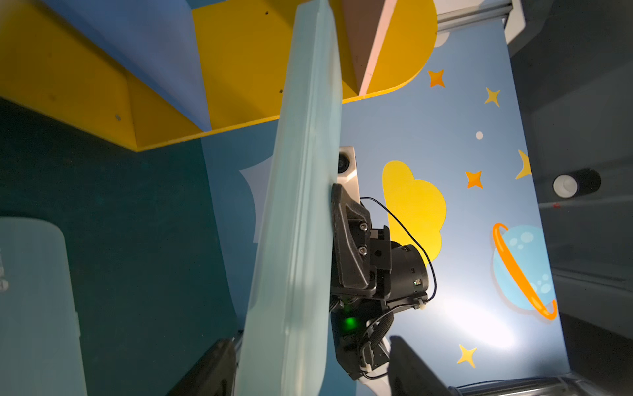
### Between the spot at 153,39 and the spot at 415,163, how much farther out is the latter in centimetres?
Around 41.9 cm.

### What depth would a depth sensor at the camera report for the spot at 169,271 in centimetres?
Around 42.3 cm.

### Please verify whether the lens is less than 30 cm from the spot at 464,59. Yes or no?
No.

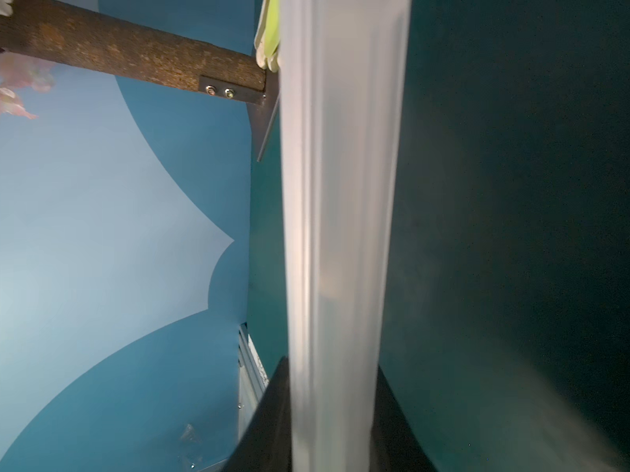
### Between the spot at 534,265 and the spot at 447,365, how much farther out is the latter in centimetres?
Around 3.1 cm.

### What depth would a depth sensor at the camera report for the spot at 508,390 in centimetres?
Around 10.0 cm.

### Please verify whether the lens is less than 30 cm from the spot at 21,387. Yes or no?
No.

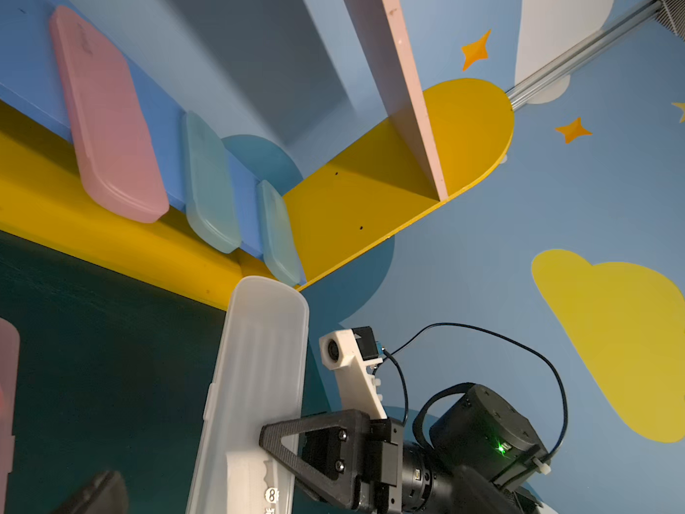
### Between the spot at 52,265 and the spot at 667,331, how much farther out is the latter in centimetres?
Around 36.1 cm.

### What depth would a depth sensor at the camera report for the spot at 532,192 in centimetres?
Around 82.7 cm.

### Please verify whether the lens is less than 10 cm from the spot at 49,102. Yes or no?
No.

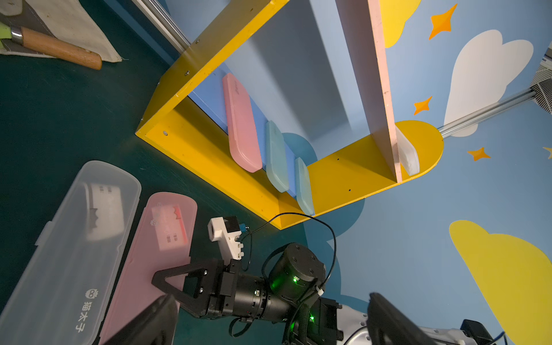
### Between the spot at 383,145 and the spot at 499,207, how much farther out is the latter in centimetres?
Around 12.0 cm.

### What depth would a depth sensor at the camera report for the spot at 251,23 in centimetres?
Around 24.3 cm.

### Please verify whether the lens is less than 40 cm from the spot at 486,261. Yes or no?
No.

